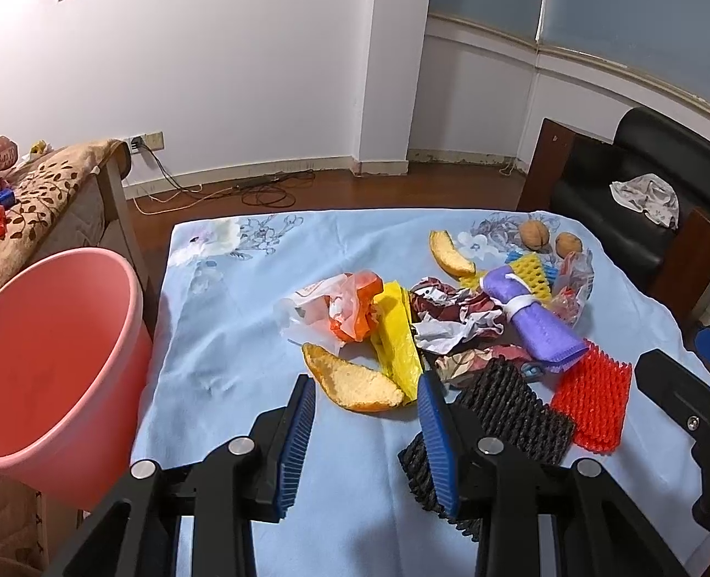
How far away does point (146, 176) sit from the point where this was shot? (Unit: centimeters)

around 142.6 cm

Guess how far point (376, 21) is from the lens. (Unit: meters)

around 1.205 m

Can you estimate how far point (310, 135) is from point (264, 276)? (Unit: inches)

around 61.4 in

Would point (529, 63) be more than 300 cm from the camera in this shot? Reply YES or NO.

NO

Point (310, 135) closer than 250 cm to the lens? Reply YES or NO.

YES

